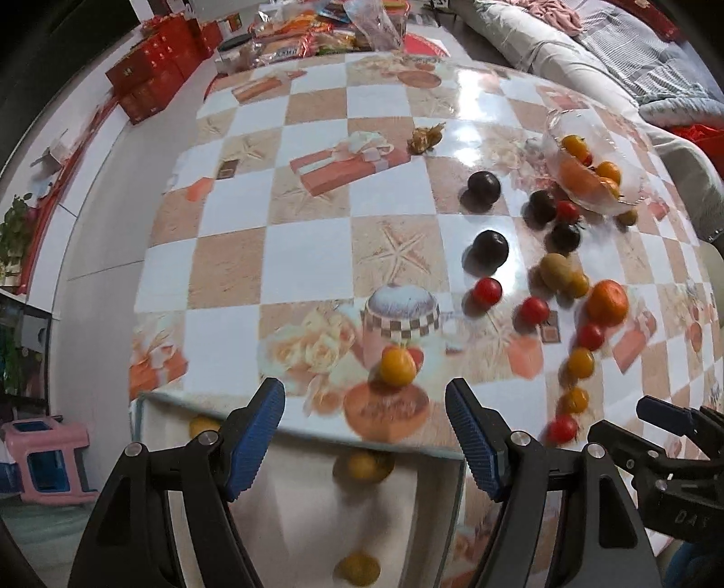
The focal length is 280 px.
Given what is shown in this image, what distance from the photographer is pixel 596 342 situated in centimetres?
15.5

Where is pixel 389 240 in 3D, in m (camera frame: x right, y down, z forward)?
(0.018, -0.049, 0.198)

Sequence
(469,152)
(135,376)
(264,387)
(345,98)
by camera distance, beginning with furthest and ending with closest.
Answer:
1. (345,98)
2. (469,152)
3. (135,376)
4. (264,387)

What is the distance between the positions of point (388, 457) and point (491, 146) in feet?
0.927

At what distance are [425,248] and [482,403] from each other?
0.115 metres

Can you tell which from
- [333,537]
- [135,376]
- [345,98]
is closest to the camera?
[333,537]

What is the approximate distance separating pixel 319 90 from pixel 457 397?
0.336 meters

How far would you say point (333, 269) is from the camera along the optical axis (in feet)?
0.633

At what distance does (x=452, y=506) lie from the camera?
12.2 centimetres

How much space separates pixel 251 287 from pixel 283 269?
27 mm

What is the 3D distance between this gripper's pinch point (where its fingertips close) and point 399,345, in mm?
54

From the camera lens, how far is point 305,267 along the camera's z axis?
0.194m

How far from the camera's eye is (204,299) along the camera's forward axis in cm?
19.0

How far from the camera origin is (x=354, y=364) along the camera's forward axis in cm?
17.6

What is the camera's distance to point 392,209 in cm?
20.4

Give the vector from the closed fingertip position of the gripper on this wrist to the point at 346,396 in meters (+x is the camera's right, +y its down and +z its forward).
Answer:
(-0.011, 0.021, 0.040)

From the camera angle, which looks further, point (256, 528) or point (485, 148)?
point (485, 148)

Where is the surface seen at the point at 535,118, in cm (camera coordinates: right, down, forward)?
(21.3, -23.8, 23.8)

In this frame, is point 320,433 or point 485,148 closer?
point 320,433

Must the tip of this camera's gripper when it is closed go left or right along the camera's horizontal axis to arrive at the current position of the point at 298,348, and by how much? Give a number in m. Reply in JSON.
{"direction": "left", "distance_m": 0.044}

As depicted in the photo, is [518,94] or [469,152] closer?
[469,152]

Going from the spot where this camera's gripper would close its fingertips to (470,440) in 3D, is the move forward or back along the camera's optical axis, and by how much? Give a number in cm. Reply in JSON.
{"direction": "back", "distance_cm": 4.6}

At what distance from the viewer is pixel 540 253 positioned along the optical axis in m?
0.193

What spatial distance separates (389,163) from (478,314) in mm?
145

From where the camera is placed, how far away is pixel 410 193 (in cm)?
20.8

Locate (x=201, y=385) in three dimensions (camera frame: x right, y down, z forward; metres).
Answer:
(-0.119, 0.056, 0.173)

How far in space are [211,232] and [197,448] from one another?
7.54 inches
